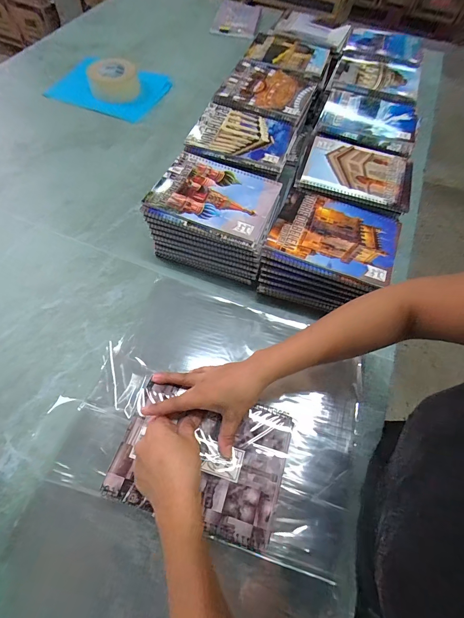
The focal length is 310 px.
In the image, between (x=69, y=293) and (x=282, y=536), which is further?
(x=69, y=293)

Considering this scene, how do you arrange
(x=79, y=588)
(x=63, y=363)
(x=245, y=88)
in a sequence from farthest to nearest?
(x=245, y=88)
(x=63, y=363)
(x=79, y=588)

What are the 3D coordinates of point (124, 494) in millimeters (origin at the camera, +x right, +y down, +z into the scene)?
(-125, 217, 359)

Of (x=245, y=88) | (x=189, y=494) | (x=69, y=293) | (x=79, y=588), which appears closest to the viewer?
(x=189, y=494)

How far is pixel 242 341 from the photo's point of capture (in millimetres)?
532

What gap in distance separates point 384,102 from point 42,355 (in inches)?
35.25

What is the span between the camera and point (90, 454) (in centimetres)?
42.0

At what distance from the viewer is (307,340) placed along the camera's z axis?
368 millimetres

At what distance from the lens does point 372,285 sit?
465 mm

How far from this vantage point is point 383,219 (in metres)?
0.531

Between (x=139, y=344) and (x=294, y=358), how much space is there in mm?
271

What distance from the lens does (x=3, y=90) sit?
0.891 metres

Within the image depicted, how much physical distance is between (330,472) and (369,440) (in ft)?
0.255

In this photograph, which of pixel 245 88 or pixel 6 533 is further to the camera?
pixel 245 88

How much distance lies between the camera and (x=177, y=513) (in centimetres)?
28.0

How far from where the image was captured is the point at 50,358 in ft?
1.607

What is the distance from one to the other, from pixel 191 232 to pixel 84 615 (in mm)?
507

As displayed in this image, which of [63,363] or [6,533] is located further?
[63,363]

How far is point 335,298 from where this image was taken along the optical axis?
51.2 cm

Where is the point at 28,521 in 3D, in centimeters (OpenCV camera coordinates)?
(-25.4, 26.6, 38.3)

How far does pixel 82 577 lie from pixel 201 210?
1.691 ft

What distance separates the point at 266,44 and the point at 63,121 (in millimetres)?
575

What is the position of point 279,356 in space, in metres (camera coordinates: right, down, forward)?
(0.058, 0.058, 0.376)
